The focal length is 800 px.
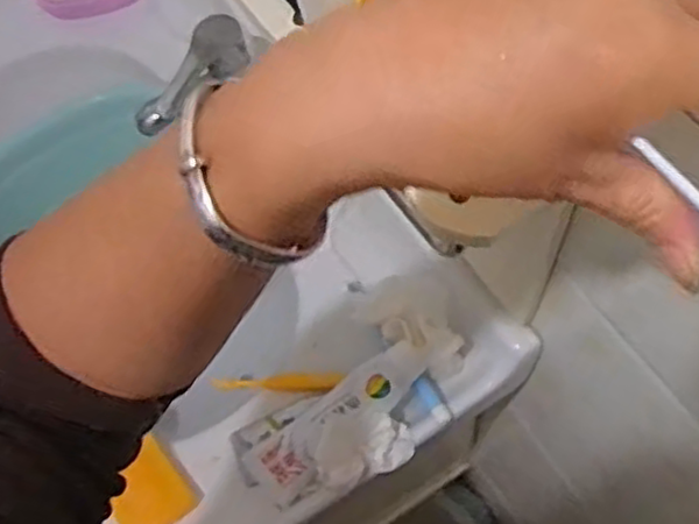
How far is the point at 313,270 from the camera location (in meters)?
0.775

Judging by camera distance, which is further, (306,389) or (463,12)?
(306,389)

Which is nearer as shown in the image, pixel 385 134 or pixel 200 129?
pixel 385 134

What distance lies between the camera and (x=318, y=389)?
0.718 meters

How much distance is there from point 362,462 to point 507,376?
145mm

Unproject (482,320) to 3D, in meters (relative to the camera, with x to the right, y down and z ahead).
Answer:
(0.116, 0.051, 0.693)

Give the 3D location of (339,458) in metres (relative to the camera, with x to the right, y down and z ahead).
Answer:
(-0.008, 0.158, 0.645)

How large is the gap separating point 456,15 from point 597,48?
0.036m

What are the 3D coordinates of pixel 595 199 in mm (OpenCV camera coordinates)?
(71, -18, 226)

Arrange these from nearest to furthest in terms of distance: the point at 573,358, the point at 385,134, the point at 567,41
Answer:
1. the point at 567,41
2. the point at 385,134
3. the point at 573,358

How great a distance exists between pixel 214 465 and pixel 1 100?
519mm

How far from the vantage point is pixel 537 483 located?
1.113m

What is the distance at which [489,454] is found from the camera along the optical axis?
1131 mm

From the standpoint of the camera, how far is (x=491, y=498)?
44.96 inches

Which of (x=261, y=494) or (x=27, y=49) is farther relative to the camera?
(x=27, y=49)

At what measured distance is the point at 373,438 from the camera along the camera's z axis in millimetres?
656

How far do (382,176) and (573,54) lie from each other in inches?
2.41

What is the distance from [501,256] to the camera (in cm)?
61.1

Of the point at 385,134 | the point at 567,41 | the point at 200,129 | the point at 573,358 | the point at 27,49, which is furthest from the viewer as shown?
the point at 27,49

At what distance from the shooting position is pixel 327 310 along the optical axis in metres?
0.773

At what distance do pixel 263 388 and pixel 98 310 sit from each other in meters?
0.503

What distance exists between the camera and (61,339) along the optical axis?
0.268 meters

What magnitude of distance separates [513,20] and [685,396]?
1.397ft
